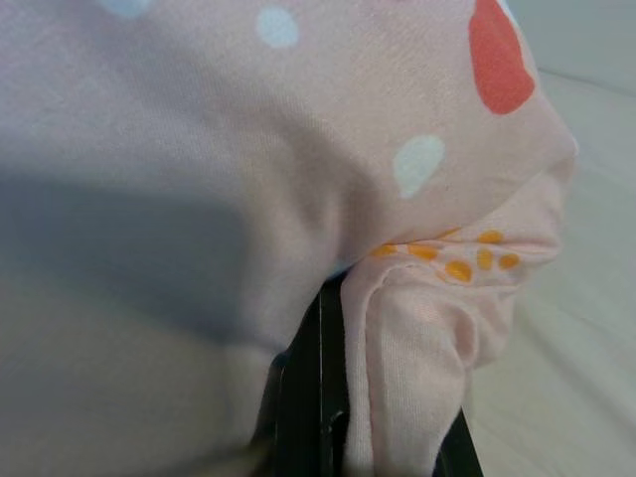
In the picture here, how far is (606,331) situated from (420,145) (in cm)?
30.9

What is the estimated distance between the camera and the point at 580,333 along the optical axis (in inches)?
11.69

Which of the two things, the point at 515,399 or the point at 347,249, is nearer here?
the point at 347,249

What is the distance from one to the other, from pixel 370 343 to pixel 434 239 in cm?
3.9

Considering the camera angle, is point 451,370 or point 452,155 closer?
point 451,370

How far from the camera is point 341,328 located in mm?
73

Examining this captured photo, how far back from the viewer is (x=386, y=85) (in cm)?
7.1

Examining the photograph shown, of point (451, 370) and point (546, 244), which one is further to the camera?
point (546, 244)

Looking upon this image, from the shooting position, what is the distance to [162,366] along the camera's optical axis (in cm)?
7.1

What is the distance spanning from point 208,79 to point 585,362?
31.8 centimetres

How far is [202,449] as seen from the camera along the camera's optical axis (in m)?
0.072

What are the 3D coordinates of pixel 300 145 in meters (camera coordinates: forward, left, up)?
(0.067, 0.003, 0.015)

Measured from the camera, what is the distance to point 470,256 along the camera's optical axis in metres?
0.098

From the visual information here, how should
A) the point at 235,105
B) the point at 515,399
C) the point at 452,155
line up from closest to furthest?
1. the point at 235,105
2. the point at 452,155
3. the point at 515,399

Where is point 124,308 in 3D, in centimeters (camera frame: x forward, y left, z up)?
(6.9, 3.3, -1.3)

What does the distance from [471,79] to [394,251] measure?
0.038 m

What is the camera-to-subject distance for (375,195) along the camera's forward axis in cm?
7.8

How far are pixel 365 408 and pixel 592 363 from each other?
0.957 feet

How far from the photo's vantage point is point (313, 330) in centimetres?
7.2

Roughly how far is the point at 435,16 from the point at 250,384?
7.5 cm

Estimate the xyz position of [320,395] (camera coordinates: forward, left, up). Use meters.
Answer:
(0.064, 0.000, -0.026)

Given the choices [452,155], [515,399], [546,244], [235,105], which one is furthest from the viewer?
[515,399]

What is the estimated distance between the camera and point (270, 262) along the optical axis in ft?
0.240
